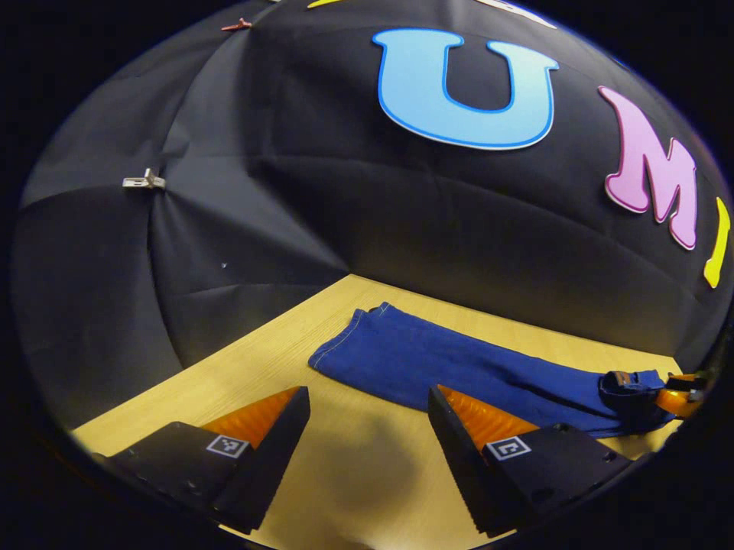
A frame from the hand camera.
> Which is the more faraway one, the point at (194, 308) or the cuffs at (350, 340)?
the point at (194, 308)
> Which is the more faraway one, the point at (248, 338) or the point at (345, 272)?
the point at (345, 272)
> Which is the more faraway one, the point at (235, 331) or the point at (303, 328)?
the point at (235, 331)
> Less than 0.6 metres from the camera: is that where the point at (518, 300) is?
yep
